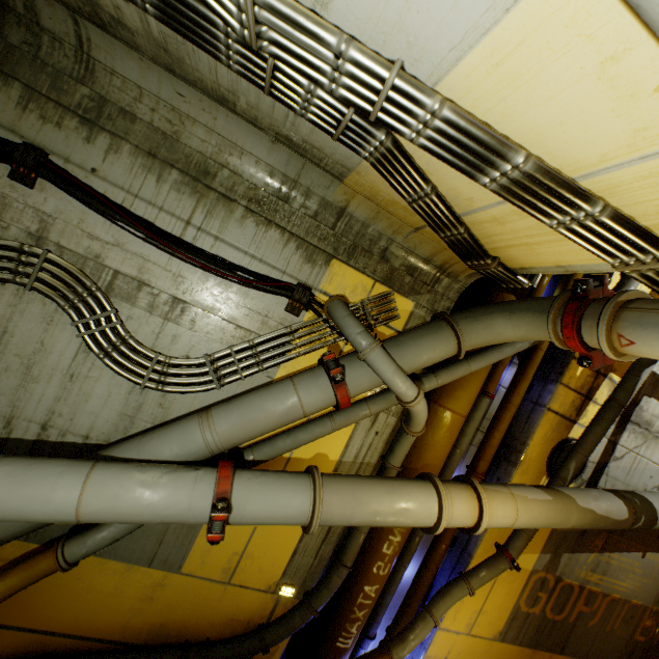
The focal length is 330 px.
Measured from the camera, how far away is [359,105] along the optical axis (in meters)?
2.13

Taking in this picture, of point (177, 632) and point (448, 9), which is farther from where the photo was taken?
point (177, 632)

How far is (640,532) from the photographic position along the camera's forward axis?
645 centimetres

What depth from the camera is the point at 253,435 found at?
3.55m

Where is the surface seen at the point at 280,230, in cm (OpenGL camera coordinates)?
(-59, 119, -401)

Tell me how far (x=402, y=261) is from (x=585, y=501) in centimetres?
394

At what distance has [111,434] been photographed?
3836 mm

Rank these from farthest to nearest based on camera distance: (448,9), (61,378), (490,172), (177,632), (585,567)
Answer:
(585,567)
(177,632)
(61,378)
(490,172)
(448,9)

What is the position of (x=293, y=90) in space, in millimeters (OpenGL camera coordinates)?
(-257, 1693, -2353)

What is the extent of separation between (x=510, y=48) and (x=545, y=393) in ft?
17.8

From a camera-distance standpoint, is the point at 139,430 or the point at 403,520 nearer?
the point at 403,520

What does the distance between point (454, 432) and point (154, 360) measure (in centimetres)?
404

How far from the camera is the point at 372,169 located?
10.3ft

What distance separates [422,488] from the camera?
3729 millimetres

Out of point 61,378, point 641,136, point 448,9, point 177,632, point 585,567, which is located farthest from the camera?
point 585,567

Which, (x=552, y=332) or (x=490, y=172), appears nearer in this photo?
(x=490, y=172)

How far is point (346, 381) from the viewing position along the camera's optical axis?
12.1ft

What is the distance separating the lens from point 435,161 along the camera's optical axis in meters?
2.57

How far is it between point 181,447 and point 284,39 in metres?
3.43

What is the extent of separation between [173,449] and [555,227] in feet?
12.6

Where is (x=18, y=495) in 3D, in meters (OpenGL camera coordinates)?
(-2.44, -1.30, -2.61)

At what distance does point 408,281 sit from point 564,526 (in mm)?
3679

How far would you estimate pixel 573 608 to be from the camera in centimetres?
625
